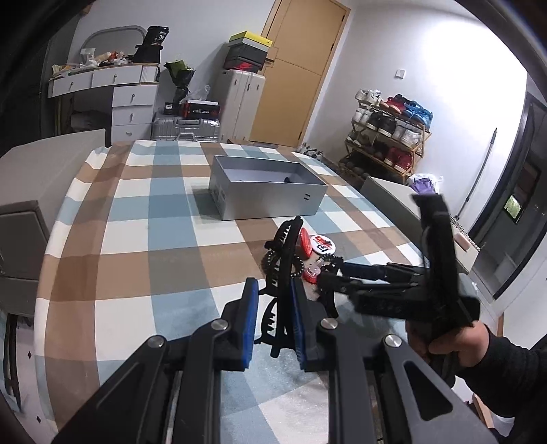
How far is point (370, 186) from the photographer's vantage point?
59.0 cm

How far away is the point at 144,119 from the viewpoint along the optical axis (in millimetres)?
1161

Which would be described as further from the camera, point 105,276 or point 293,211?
point 293,211

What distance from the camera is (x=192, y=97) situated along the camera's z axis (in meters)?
1.33

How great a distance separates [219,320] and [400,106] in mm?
1777

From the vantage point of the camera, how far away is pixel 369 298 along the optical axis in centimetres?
15.5

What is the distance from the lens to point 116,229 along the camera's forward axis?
21.8cm

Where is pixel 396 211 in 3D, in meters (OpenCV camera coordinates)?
(0.340, -0.061, 0.514)

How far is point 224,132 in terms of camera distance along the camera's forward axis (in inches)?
59.13

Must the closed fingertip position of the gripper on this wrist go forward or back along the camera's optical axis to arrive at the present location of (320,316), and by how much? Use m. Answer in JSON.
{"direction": "back", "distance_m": 0.044}

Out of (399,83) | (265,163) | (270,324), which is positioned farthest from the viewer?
(399,83)

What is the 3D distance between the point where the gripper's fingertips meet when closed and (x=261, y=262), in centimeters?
12.8

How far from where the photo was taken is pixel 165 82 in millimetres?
1293

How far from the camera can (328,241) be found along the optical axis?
323 millimetres

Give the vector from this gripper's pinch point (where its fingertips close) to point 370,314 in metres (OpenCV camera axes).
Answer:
(0.081, 0.033, 0.024)

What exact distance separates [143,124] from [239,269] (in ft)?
5.17

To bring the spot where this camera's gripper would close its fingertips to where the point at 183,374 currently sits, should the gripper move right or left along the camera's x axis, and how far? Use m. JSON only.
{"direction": "left", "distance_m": 0.028}

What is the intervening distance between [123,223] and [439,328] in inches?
14.63

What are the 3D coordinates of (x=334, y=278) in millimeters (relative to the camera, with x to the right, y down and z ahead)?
(64, 48, 214)

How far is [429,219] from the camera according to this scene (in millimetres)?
134

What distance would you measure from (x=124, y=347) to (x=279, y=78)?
2.42m

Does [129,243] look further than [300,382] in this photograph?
Yes

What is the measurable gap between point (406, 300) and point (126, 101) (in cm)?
173.4

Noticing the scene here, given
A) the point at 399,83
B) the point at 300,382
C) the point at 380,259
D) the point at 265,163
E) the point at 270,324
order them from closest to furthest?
the point at 270,324 → the point at 300,382 → the point at 380,259 → the point at 265,163 → the point at 399,83

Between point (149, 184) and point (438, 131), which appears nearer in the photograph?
point (149, 184)

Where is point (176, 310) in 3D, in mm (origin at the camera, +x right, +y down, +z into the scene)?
(-92, 72, 174)

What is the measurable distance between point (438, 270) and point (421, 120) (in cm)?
150.3
